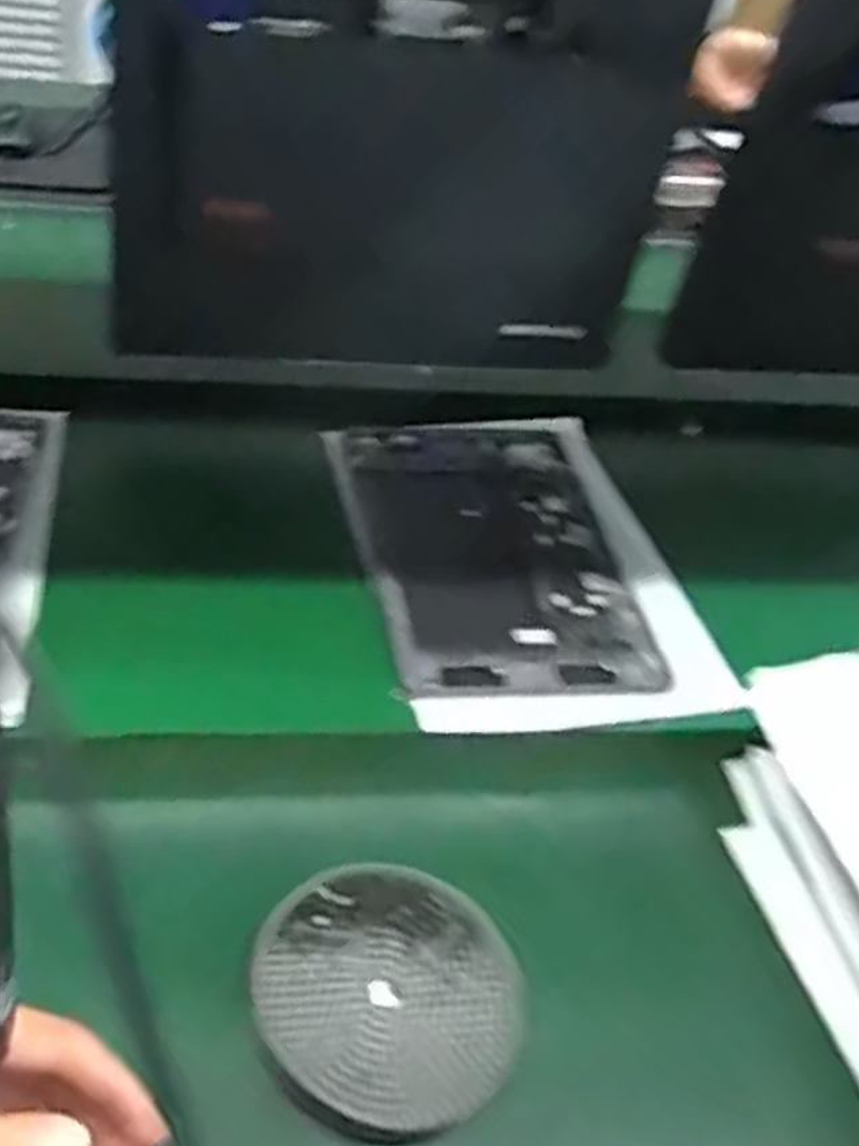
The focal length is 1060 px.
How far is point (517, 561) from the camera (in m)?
0.698
